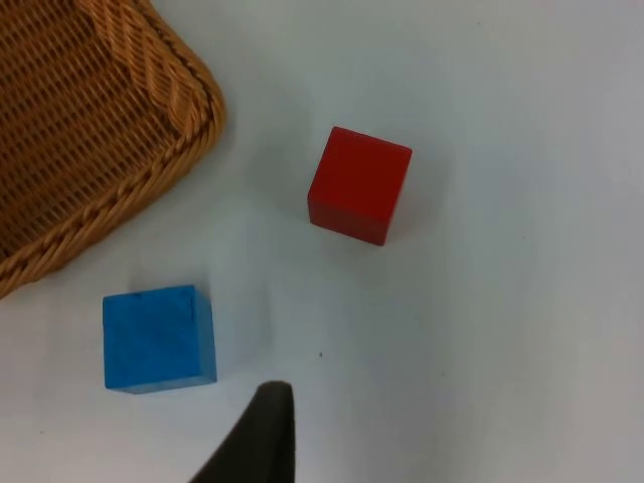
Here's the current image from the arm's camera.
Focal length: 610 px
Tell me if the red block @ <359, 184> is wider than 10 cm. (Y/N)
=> N.
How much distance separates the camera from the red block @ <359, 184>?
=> 35.2 cm.
